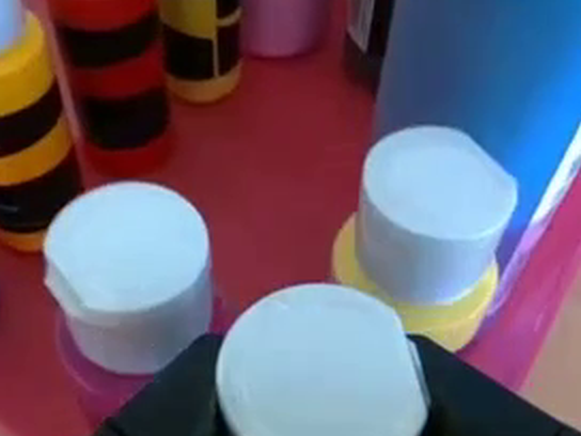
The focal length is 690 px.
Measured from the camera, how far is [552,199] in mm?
161

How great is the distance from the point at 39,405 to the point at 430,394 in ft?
0.486

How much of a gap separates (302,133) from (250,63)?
0.046 meters

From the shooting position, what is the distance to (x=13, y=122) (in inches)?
7.27

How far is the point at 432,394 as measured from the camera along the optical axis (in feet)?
0.284

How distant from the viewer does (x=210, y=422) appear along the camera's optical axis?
7.8 centimetres

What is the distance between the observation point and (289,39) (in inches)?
11.40

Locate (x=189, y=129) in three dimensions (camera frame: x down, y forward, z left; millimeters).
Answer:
(-34, 270, 40)

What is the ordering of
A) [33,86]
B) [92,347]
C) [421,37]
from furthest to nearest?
1. [33,86]
2. [421,37]
3. [92,347]

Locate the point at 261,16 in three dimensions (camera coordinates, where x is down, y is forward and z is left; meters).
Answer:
(-0.080, 0.278, 0.012)

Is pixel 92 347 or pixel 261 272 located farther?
pixel 261 272

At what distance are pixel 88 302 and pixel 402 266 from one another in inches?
2.09

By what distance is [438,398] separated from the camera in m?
0.084

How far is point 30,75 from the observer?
0.180 m

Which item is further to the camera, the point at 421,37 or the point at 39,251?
the point at 39,251

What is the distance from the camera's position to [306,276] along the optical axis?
0.231 metres

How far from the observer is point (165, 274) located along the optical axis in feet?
0.360

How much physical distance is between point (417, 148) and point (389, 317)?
0.135 feet

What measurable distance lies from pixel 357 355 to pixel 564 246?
0.171m

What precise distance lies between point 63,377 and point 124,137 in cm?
8.4

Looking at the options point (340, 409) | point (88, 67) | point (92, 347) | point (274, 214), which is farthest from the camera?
point (274, 214)

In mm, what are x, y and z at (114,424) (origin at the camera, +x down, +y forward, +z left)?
(22, 74, 19)

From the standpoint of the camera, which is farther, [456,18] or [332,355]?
[456,18]
